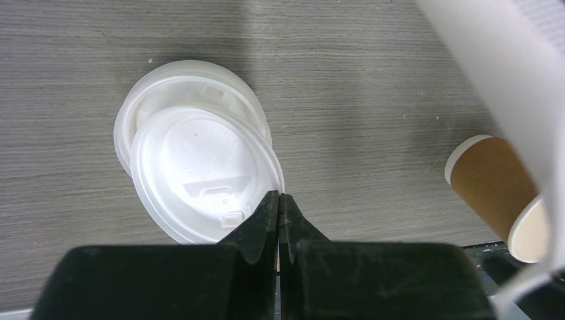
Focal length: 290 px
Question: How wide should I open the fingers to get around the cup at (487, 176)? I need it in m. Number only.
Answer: 0.048

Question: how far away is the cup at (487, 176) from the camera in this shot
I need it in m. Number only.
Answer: 0.236

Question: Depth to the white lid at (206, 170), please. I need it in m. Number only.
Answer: 0.154

